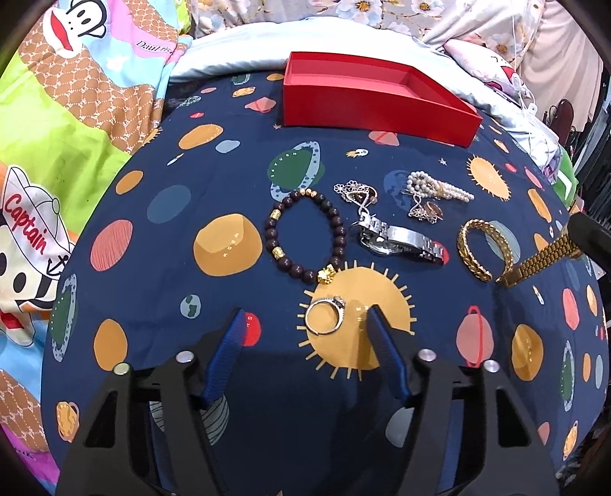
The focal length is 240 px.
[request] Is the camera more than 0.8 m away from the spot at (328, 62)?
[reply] no
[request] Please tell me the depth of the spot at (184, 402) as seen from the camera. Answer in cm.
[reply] 5 cm
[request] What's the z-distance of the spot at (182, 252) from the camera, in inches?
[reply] 6 in
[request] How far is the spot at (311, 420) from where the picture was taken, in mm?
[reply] 93 mm
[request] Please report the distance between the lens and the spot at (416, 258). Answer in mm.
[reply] 146 mm
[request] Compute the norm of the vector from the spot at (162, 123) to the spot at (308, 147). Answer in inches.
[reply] 9 in
